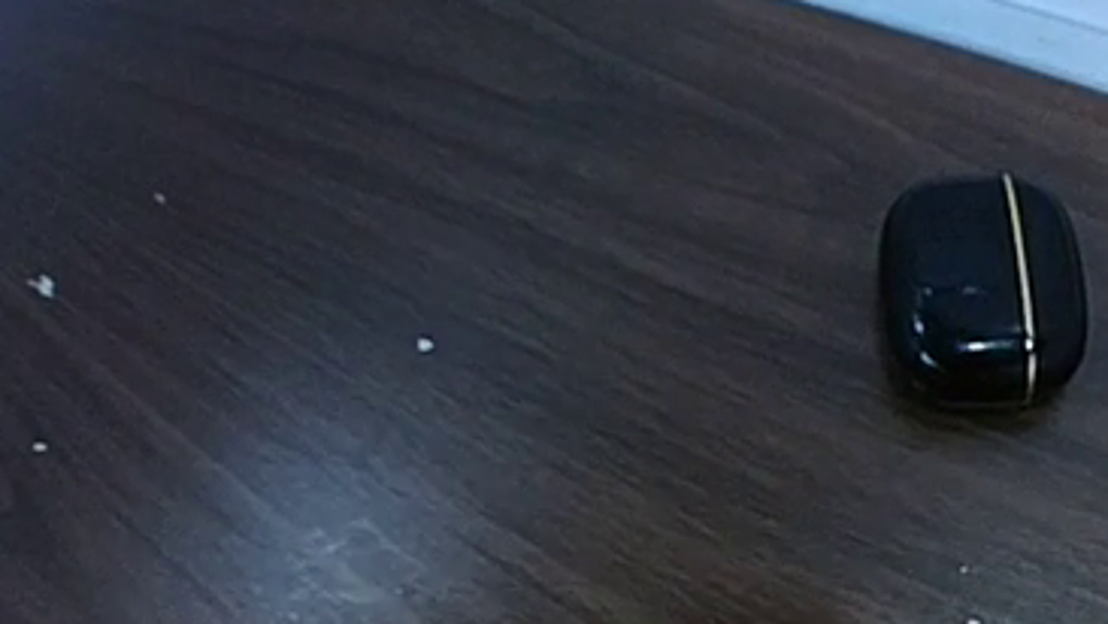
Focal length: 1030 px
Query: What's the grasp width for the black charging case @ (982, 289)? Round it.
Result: Close to 4 cm.
